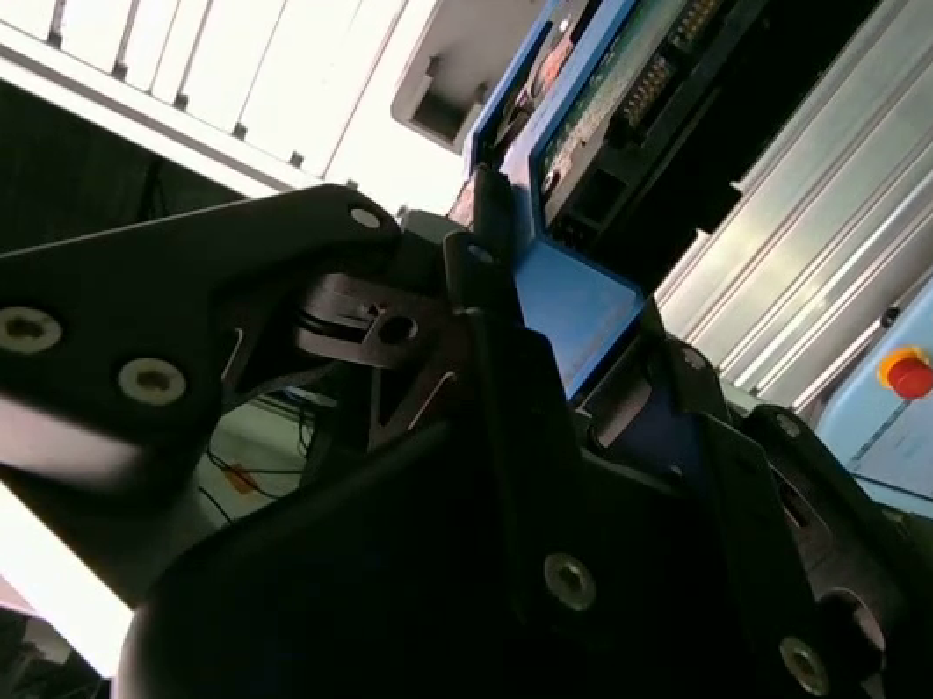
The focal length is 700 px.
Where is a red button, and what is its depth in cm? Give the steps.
Pixel: (911, 376)
Endpoints: (896, 363), (927, 394)
Span in pixels = sqrt((927 - 896)**2 + (394 - 363)**2) = 44 px
Real span ~ 3.1 cm
Distance = focal length * real span / span in pixels = 700 * 3.1 / 44 = 49.3 cm
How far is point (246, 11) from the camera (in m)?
0.416
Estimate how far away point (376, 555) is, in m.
0.065
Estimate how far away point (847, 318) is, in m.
0.529
